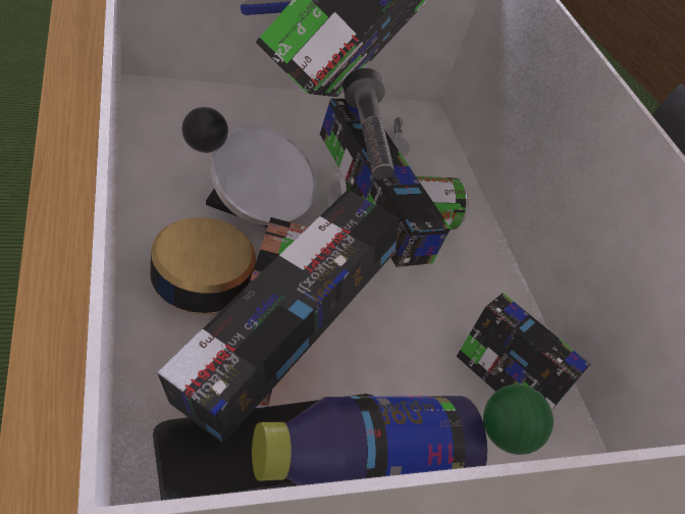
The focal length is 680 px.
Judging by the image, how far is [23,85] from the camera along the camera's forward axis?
2.183m

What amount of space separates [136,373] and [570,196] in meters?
0.402

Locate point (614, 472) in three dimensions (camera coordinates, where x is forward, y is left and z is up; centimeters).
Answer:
(30.0, -12.2, -9.7)

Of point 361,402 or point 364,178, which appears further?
point 364,178

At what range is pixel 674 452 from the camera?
302mm

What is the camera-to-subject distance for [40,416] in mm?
480

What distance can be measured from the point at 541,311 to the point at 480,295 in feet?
0.204

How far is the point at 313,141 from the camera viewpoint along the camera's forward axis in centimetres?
76.2

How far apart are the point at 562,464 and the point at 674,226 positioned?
28.0cm

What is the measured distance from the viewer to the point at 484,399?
570mm

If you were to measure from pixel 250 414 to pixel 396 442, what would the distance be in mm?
124

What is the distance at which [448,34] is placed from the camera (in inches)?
31.78

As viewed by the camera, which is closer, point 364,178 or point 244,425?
point 244,425

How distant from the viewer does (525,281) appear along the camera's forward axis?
2.239 ft

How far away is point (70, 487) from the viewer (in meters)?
0.451

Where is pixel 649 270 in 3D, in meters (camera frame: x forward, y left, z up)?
(0.516, -0.237, -0.011)

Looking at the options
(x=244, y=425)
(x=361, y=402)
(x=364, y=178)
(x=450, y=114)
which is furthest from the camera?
(x=450, y=114)
